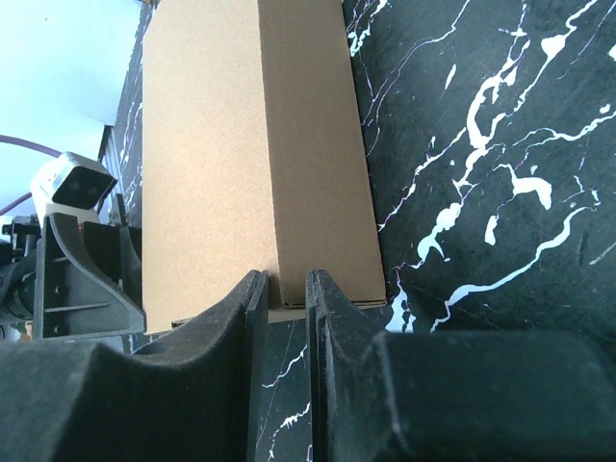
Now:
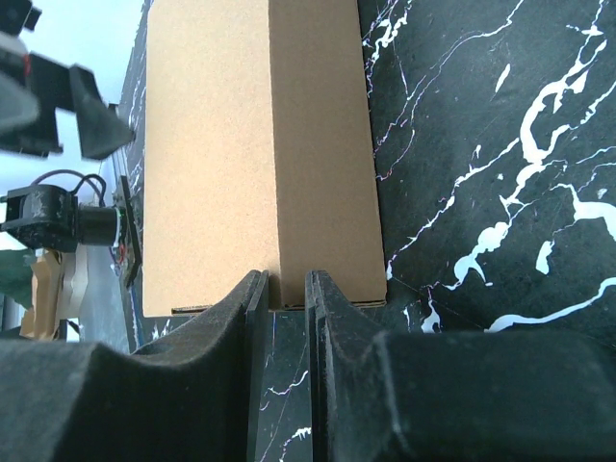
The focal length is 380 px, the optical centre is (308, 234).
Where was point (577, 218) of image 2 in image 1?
[515, 192]
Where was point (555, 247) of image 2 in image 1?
[500, 220]
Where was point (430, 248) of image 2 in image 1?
[397, 233]
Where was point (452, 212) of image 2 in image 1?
[414, 198]
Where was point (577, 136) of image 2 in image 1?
[512, 122]
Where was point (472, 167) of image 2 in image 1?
[428, 157]
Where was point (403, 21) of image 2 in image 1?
[367, 33]
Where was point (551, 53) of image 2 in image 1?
[488, 53]
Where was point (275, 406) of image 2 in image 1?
[265, 399]
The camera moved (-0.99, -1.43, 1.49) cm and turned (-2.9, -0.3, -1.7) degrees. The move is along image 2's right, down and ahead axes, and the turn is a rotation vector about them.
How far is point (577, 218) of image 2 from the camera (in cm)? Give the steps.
In image 1: (515, 192)
Lens distortion: small
With the camera's turn undone = (515, 192) rotated by (2.9, 0.3, 1.7) degrees = (520, 179)
Parallax in x = 520 - 577 = -57 px
Pixels from centre = 520 - 308 = 212 px
Depth = (focal length · move right - pixels from centre · move ahead) / parallax = (380 · (-0.99) - 212 · 1.49) / (-57) = (-376.2 - 315.88) / (-57) = -692.08 / (-57) = 12.1 cm
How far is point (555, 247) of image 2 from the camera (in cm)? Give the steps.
In image 1: (500, 220)
Lens distortion: small
With the camera's turn undone = (500, 220) rotated by (2.9, 0.3, 1.7) degrees = (504, 206)
Parallax in x = 504 - 555 = -51 px
Pixels from centre = 504 - 308 = 196 px
Depth = (focal length · move right - pixels from centre · move ahead) / parallax = (380 · (-0.99) - 196 · 1.49) / (-51) = (-376.2 - 292.04) / (-51) = -668.24 / (-51) = 13.1 cm
